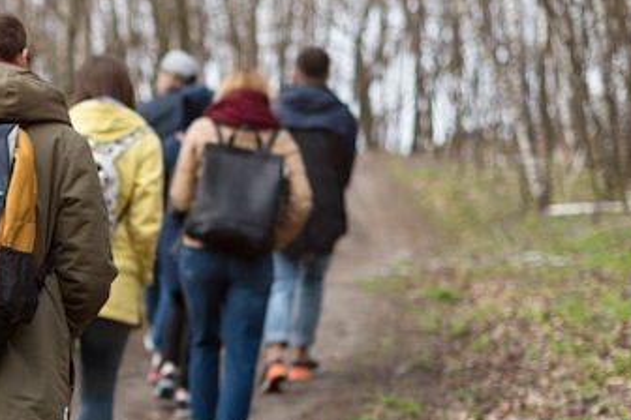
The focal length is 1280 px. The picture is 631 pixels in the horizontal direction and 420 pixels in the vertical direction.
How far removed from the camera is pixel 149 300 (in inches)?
381

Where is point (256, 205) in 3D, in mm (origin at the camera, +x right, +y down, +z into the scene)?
(-316, -25, 6832)

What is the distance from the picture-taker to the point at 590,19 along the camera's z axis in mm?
17771

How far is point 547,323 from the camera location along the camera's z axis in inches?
406

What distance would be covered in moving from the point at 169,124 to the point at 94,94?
105 inches

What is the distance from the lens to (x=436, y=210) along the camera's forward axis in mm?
24725

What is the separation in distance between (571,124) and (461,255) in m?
4.56

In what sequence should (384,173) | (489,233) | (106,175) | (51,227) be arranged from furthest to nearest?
1. (384,173)
2. (489,233)
3. (106,175)
4. (51,227)

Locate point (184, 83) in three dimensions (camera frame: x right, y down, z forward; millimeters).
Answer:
(-914, -888, 8946)

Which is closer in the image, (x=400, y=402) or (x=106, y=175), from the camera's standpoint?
(x=106, y=175)

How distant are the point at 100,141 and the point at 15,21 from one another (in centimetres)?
196

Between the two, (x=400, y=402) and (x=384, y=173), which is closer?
(x=400, y=402)

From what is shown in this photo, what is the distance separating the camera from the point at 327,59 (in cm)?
899

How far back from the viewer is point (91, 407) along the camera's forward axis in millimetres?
5902

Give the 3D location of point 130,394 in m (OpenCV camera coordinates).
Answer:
(-1.39, 1.39, 9.48)

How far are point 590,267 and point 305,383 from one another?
3982mm

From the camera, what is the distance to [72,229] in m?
3.77

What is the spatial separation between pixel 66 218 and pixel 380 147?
37.1 m

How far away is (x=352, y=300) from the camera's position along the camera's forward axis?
13.8 m

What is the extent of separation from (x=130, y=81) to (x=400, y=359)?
4.85m

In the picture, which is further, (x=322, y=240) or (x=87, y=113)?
(x=322, y=240)

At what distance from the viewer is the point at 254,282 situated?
6.96m

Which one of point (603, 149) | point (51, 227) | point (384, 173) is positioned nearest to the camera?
point (51, 227)
